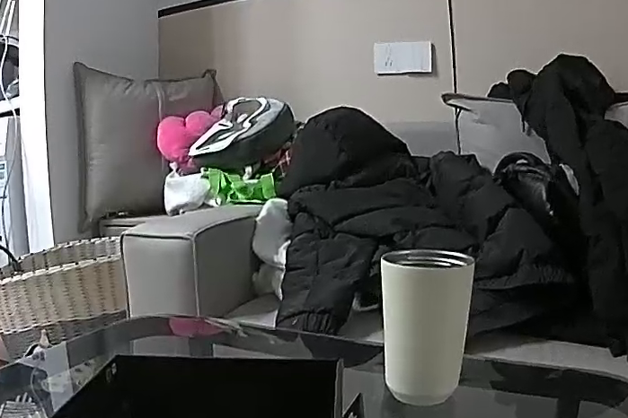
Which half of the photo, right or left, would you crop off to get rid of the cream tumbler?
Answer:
right
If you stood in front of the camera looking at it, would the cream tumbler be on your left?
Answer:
yes
